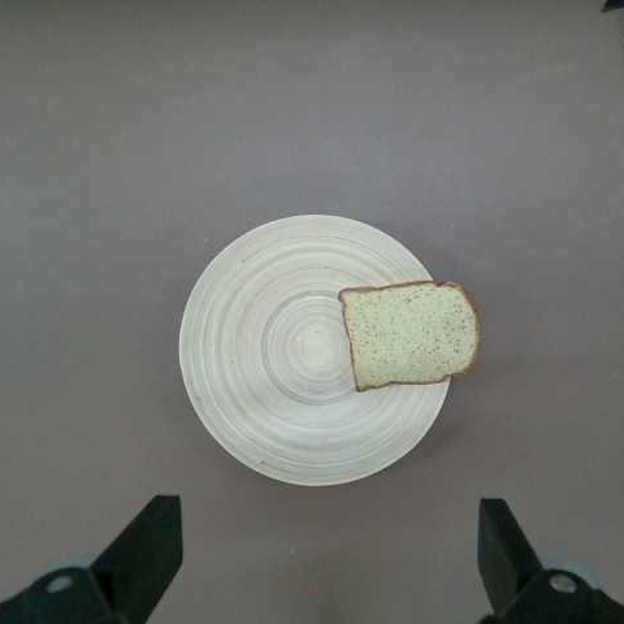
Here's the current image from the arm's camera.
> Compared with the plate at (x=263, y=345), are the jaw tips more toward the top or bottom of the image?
bottom
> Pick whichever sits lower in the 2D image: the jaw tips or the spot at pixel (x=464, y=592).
the spot at pixel (x=464, y=592)
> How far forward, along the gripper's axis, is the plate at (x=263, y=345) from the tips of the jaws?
41.1 centimetres
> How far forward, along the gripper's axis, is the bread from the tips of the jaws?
37.0 centimetres
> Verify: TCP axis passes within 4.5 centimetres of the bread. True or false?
false
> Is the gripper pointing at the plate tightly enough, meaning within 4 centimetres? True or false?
false
